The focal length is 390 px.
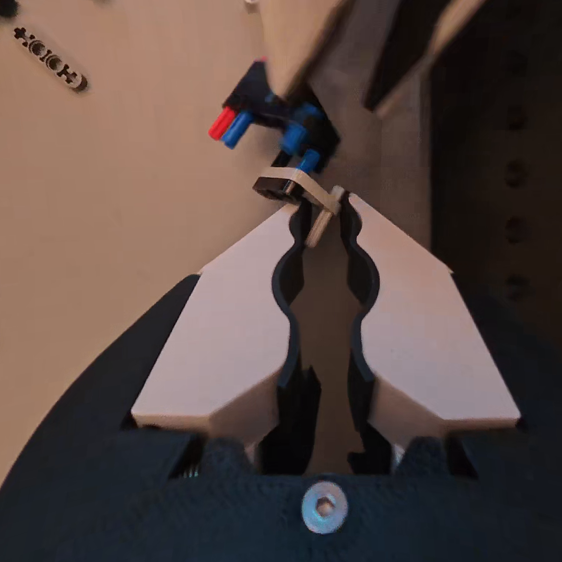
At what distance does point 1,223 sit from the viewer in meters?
0.161

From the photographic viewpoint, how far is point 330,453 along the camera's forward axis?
168 millimetres

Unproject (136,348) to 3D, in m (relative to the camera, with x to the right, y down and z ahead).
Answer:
(-0.027, 0.012, 0.081)

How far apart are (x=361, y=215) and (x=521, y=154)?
0.241 ft

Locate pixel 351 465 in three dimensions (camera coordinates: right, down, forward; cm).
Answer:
(3.1, 7.5, 16.7)

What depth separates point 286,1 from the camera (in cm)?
6.8

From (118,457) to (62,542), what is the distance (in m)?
0.011

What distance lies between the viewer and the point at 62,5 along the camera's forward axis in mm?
150

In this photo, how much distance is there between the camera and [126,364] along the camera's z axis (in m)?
0.079

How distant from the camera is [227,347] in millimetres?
79

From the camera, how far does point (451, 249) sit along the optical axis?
0.142 meters

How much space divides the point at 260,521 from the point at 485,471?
0.107ft

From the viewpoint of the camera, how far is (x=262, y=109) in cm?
11.4

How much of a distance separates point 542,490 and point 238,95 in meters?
0.122

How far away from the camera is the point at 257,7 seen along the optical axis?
14.7cm

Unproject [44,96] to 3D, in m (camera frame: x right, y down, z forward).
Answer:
(-0.090, -0.073, 0.155)
